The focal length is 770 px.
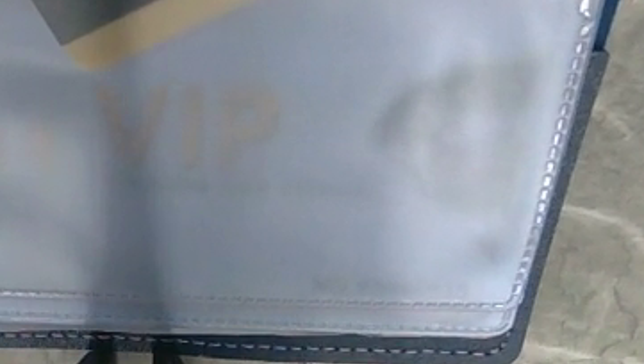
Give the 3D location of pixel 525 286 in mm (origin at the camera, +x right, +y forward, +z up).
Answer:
(33, 136, -18)

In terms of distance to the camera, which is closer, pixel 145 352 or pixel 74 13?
pixel 74 13

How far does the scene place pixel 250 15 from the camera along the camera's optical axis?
0.107m

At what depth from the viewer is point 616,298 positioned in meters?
0.149

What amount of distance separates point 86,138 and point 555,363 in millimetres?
99

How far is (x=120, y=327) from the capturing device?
0.426ft

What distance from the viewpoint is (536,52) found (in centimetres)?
11.6

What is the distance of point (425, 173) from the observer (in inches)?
4.82

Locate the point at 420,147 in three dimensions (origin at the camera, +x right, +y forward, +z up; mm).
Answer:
(14, 120, 5)

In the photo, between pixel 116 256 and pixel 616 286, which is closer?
pixel 116 256

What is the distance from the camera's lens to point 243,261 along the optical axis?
0.126 metres

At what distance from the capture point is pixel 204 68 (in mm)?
110

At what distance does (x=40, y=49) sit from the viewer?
10.5 cm

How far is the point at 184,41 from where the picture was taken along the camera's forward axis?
10.7cm

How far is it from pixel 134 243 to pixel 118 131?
0.065ft

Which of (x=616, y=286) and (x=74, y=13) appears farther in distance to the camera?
(x=616, y=286)

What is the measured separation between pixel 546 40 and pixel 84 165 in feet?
0.221

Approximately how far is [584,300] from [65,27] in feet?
0.335

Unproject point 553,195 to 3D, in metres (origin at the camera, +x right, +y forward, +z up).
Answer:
(0.035, 0.129, -0.003)

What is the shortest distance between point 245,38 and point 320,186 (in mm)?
26
